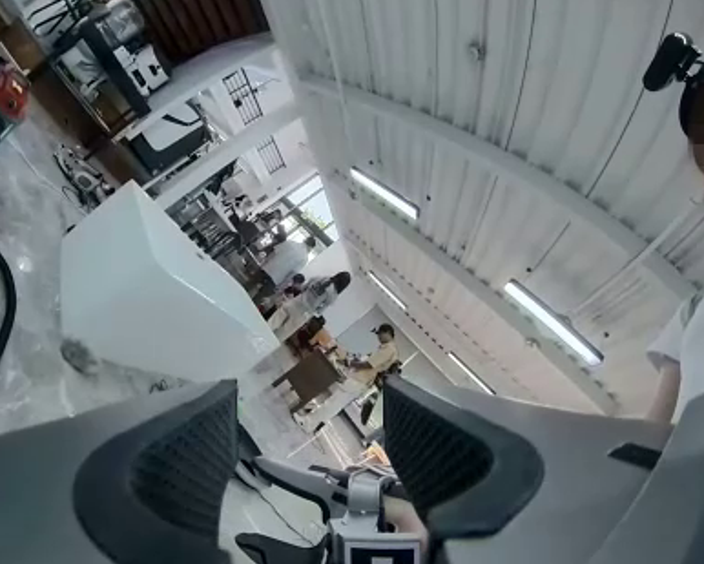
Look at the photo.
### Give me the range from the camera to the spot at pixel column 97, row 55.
1.23 meters.

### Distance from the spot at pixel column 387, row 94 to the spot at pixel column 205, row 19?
3.03 meters.

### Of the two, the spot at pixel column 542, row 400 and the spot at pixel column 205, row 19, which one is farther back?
The spot at pixel column 542, row 400.

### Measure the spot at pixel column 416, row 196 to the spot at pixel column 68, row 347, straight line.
3.60 meters.

